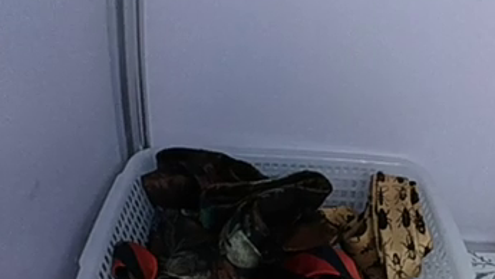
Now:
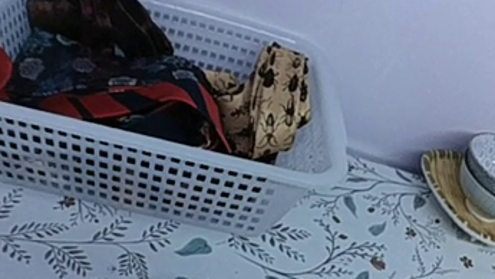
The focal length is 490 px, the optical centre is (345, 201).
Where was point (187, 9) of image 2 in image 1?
[292, 155]
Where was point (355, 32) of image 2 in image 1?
[451, 142]
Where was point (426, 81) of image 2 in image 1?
out of view
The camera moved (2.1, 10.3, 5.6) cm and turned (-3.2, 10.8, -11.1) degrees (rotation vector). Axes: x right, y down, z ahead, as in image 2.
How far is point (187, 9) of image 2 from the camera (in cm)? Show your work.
Same point in image 1: (292, 155)
Lens distortion: too large to triangulate
Depth ≈ 48.5 cm
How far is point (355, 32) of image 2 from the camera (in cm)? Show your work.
Same point in image 1: (451, 142)
Lens distortion: too large to triangulate
Depth ≈ 53.3 cm
